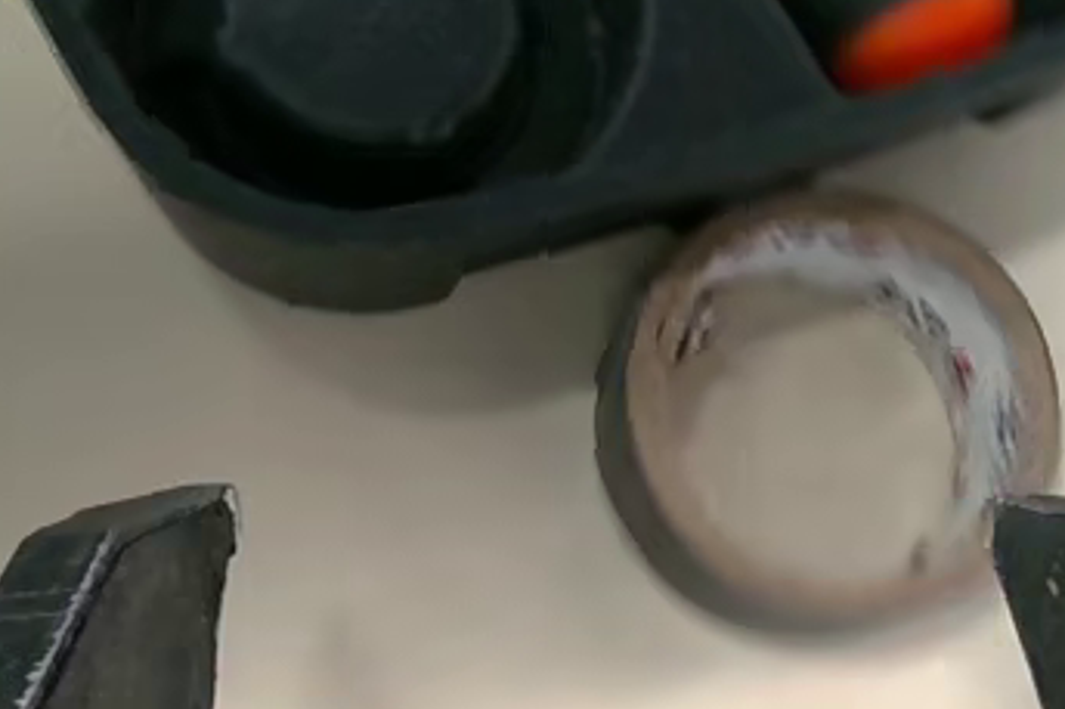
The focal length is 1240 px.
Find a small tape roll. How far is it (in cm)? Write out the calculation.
Position in the image: (784, 264)
Endpoints: (693, 598), (958, 232)
Span in pixels = √((958 - 693)² + (598 - 232)²) = 452 px
Physical span ≈ 5.1 cm
Distance = focal length × physical span / span in pixels = 1240 × 5.1 / 452 = 14.0 cm
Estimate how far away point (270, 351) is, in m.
0.134
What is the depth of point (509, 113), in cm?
13.2
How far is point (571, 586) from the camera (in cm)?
13.3
